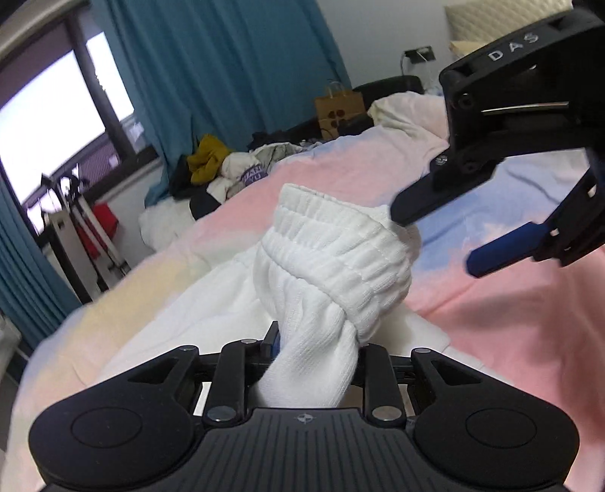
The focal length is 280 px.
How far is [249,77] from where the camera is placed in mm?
1451

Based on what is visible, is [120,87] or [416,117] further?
[120,87]

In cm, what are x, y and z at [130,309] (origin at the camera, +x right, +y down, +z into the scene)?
(-32.4, 8.7, 44.2)

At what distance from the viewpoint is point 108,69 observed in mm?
1200

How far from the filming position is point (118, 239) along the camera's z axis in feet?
4.788

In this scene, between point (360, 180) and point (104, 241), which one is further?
point (104, 241)

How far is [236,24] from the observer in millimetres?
1273

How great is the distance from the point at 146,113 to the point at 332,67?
1.286 metres

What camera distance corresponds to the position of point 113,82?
1.263 metres

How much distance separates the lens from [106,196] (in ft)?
4.518

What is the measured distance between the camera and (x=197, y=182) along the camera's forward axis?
120.4 centimetres

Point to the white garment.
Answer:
(170, 322)

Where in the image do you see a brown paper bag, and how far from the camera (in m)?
(338, 108), 1.447 m

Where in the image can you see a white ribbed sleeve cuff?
(333, 261)

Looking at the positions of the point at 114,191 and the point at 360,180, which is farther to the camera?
the point at 114,191

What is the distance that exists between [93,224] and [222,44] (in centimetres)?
131.2

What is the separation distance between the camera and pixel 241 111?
1535 millimetres

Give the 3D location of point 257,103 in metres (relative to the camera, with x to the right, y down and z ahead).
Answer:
(-0.307, -0.993, 1.547)

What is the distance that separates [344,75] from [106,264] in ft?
6.399

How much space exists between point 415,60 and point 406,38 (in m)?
0.155
